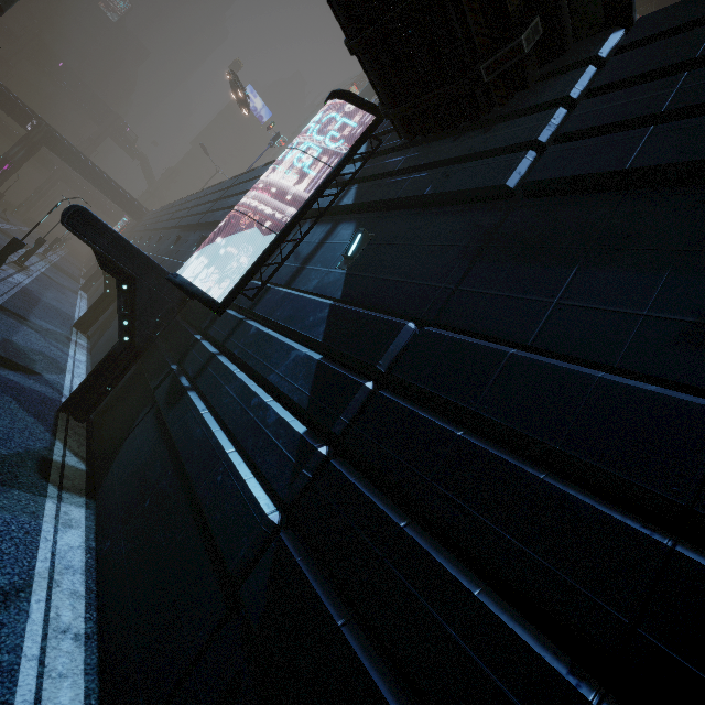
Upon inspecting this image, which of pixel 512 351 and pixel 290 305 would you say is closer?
pixel 512 351

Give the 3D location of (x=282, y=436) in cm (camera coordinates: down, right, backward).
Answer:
(112, -93, -467)

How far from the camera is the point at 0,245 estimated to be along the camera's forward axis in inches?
1065

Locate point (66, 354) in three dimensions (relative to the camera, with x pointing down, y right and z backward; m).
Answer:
(0.07, -11.86, -14.62)

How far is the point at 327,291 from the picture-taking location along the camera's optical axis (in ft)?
21.8

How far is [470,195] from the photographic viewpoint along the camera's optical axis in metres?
5.41

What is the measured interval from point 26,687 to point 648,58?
10717 millimetres

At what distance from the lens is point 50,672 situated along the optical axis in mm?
4184

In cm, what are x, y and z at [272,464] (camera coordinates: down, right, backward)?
(142, -101, -447)

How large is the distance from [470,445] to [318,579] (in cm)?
188

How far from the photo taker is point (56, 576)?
5.35 metres

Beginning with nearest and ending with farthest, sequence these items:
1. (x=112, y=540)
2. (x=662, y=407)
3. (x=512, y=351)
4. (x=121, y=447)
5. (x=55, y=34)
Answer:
(x=662, y=407)
(x=512, y=351)
(x=112, y=540)
(x=121, y=447)
(x=55, y=34)

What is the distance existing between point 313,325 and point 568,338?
3.67m

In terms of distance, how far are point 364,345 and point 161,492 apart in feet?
14.6

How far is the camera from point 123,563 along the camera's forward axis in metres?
5.52

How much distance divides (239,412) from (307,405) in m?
1.53

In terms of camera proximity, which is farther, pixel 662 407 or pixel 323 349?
pixel 323 349

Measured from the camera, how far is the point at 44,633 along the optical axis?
178 inches

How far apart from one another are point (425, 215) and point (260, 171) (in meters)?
13.3

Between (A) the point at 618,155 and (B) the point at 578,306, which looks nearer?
(B) the point at 578,306

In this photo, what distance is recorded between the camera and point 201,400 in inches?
271

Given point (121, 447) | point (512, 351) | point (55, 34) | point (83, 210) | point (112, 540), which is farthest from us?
point (55, 34)

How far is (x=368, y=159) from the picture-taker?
343 inches
